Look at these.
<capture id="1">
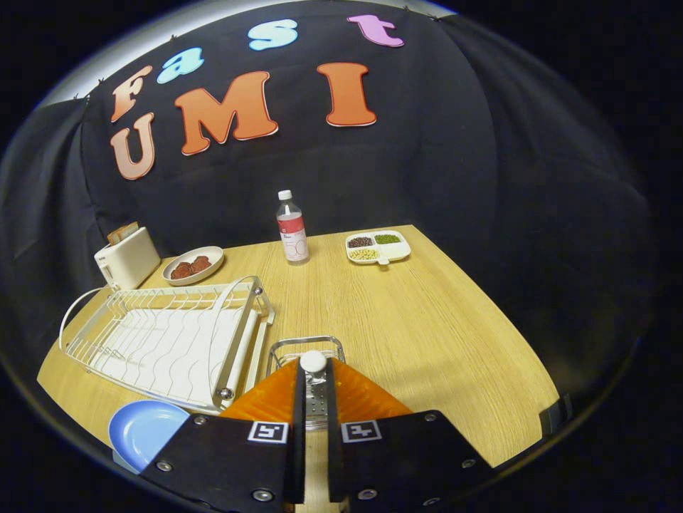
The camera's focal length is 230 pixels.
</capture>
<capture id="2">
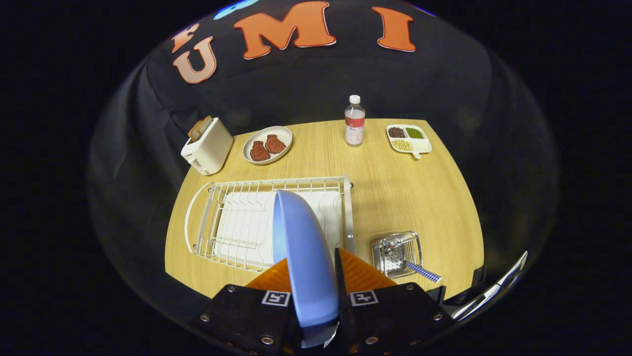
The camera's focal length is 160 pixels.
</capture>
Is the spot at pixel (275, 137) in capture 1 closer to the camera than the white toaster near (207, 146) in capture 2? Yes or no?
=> No.
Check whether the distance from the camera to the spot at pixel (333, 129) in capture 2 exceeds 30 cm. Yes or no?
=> Yes.
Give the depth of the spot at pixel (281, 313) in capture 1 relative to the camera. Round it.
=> 38 cm.
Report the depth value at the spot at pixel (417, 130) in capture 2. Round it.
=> 49 cm.
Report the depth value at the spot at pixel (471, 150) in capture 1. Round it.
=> 60 cm.
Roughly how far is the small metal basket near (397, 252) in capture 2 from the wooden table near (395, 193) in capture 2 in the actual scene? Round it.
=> 18 cm.
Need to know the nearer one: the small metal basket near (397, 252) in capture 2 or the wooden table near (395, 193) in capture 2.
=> The small metal basket.
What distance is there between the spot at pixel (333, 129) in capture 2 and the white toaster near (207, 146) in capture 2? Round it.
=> 46 cm.
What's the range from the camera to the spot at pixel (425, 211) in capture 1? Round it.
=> 72 cm.
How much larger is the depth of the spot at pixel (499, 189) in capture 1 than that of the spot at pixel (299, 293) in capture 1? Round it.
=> 22 cm.
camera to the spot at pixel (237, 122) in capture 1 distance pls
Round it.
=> 54 cm.
